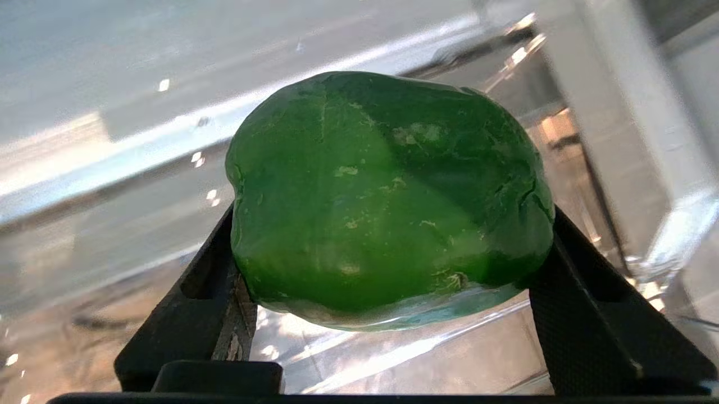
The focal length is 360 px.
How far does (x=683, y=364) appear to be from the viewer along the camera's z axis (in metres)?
0.063

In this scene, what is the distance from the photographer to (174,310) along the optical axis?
7.2 centimetres

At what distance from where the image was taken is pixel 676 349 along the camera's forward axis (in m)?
0.065

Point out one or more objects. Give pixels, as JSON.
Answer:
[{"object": "pepper", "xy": [387, 197]}]
